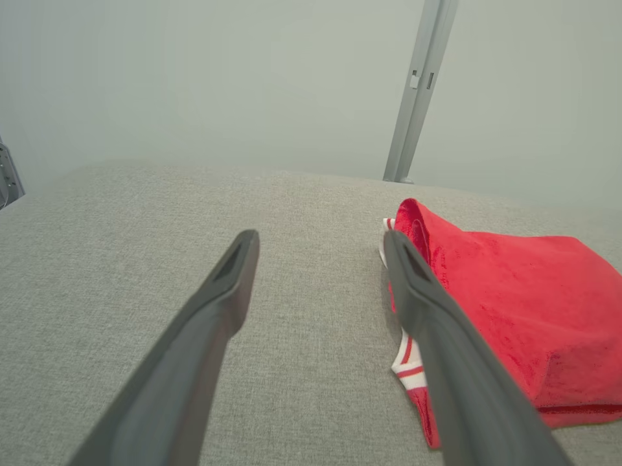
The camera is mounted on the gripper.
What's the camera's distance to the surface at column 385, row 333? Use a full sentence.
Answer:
The surface at column 385, row 333 lies at roughly 241 mm from the camera.
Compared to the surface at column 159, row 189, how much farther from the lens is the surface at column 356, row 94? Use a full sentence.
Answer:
The surface at column 356, row 94 is farther from the camera than the surface at column 159, row 189 by 325 mm.
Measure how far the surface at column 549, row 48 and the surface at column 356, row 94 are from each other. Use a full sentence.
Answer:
Measured point to point, the surface at column 549, row 48 and the surface at column 356, row 94 are 438 mm apart.
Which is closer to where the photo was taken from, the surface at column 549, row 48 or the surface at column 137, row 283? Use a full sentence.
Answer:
The surface at column 549, row 48 and the surface at column 137, row 283 differ in depth, and the closer of them is the surface at column 137, row 283.
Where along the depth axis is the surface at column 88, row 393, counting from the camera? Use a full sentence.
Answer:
The range from the camera to the surface at column 88, row 393 is 189 mm.
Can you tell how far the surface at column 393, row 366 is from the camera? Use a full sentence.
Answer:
The camera is separated from the surface at column 393, row 366 by 216 mm.
